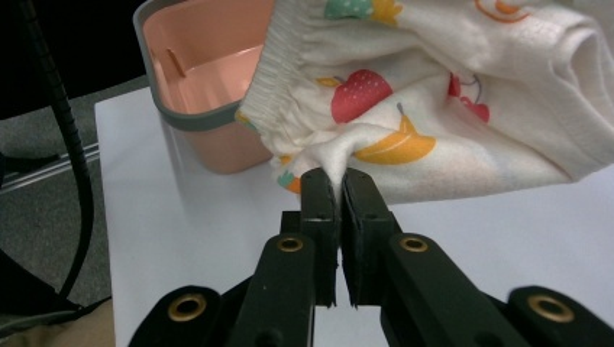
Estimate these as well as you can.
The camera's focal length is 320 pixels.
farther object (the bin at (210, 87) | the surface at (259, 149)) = bin at (210, 87)
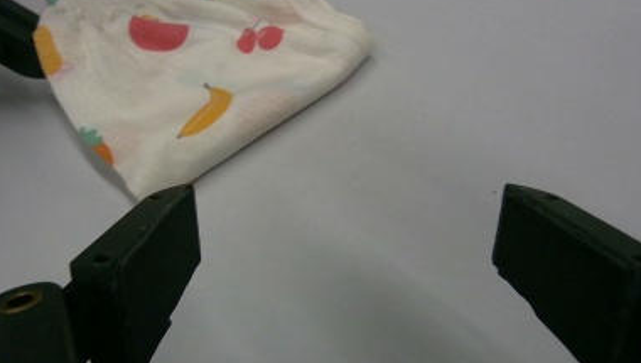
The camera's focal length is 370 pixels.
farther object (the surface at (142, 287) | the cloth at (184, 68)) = cloth at (184, 68)
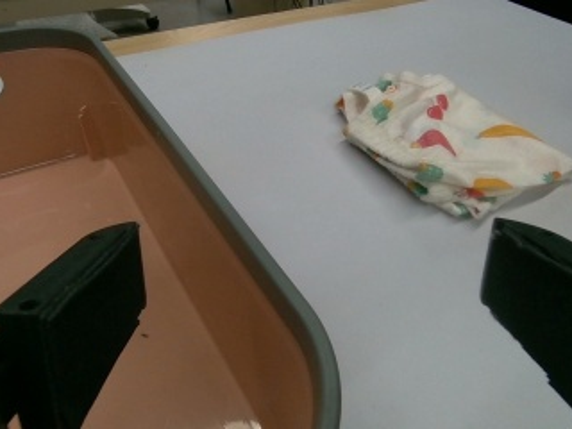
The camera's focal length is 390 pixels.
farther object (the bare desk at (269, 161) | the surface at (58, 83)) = bare desk at (269, 161)
